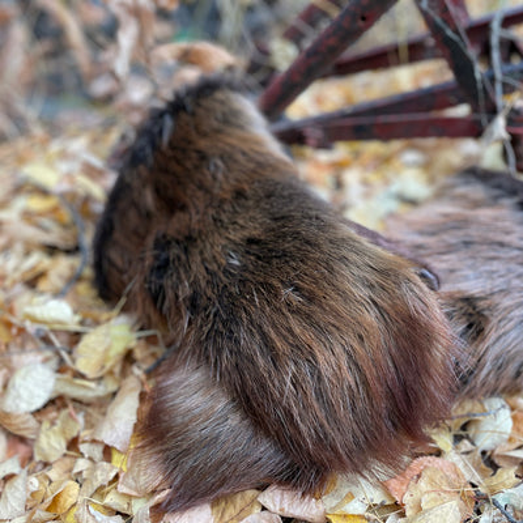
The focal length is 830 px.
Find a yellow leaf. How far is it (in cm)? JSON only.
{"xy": [103, 348], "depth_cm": 67.0}
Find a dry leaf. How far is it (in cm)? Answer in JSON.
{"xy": [120, 416], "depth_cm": 61.7}
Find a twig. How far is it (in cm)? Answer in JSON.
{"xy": [79, 246], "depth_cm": 82.4}
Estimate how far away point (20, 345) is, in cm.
68.7
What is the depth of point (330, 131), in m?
0.794
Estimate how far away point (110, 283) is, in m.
0.710
